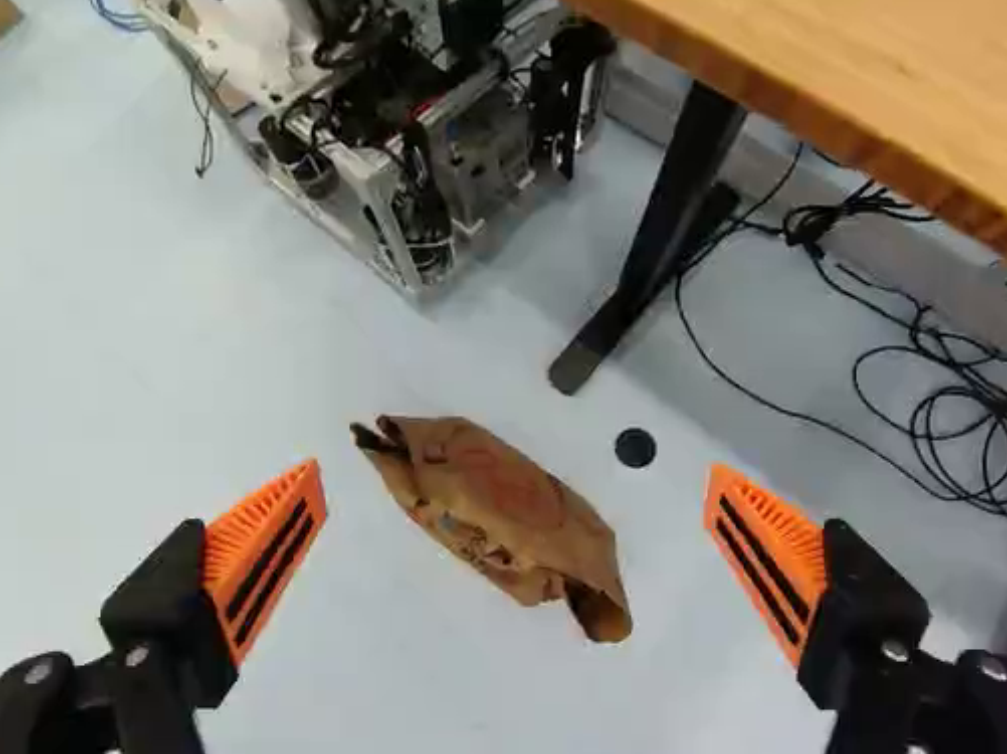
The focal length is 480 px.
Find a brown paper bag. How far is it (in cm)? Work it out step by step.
Pixel: (495, 507)
Opposite edges: (378, 419), (628, 609)
Size in pixels = √((628 - 378)² + (609 - 419)²) = 314 px
Physical size ≈ 35.1 cm
Depth = focal length · physical size / size in pixels = 480 · 35.1 / 314 = 53.7 cm
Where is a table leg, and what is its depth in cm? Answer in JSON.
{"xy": [688, 206], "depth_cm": 62.1}
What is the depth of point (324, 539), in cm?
81.2
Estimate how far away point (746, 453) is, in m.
0.869
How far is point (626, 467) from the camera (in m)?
0.861
